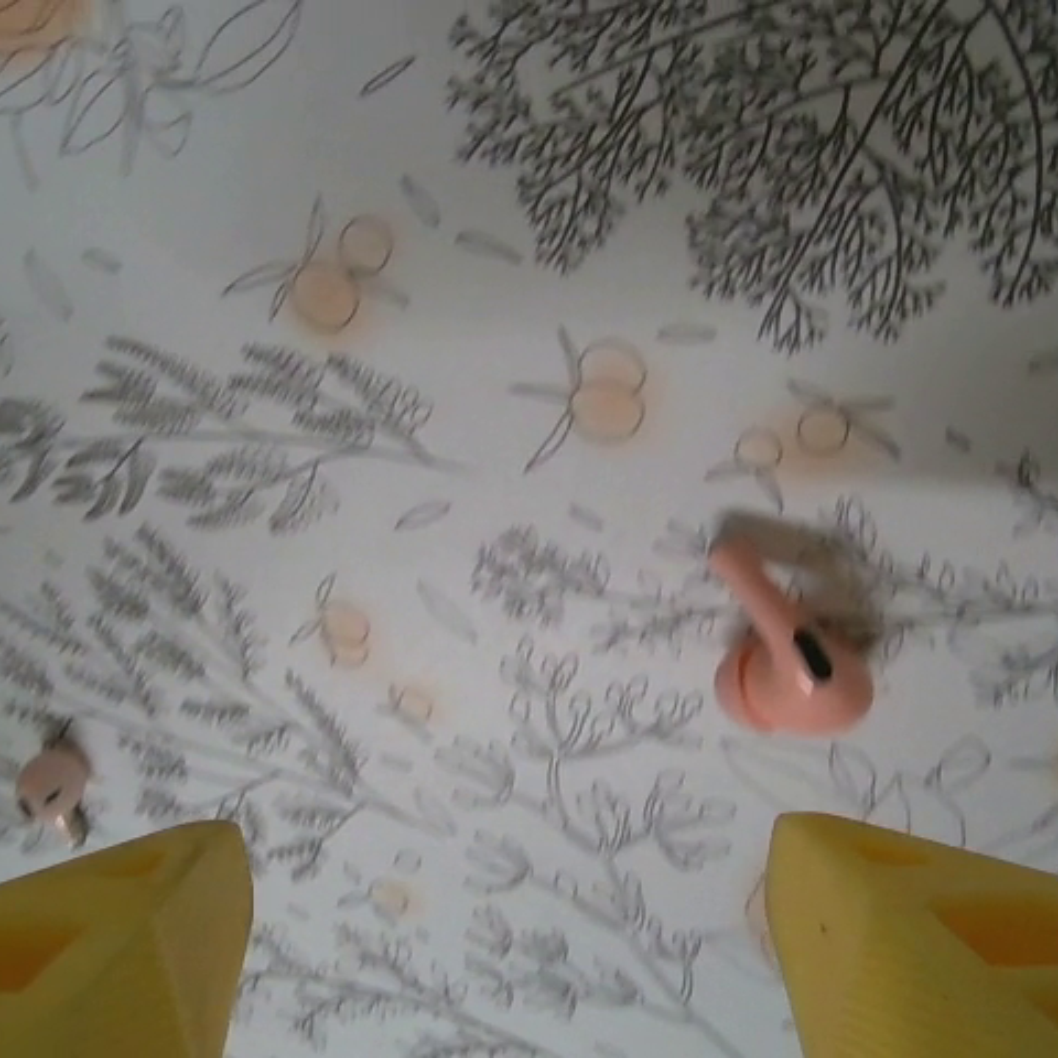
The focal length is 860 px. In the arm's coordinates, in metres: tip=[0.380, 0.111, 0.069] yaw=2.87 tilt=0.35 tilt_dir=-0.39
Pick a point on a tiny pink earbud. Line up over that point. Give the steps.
Tiny pink earbud: pixel (792, 682)
Where the gripper would land: (617, 619)
Error right in the image ≈ 0.029 m
Error up in the image ≈ 0.002 m
Image right, in the arm's axes = (cos(yaw), sin(yaw)) = (cos(2.87), sin(2.87)) = (-0.963, 0.268)
Image up, in the arm's axes = (-sin(yaw), cos(yaw)) = (-0.268, -0.963)
Move = error right × image right + error up × image up = 0.029 × (-0.963, 0.268) + 0.002 × (-0.268, -0.963) = (-0.028, 0.006) m
Goal = tip + move = (0.380, 0.111) + (-0.028, 0.006) = (0.352, 0.117) m
Length of the move = √((-0.028)² + 0.006²) = 0.029 m
Lined up before the move (within 0.02 m)? 0.029 ≥ 0.02, so no
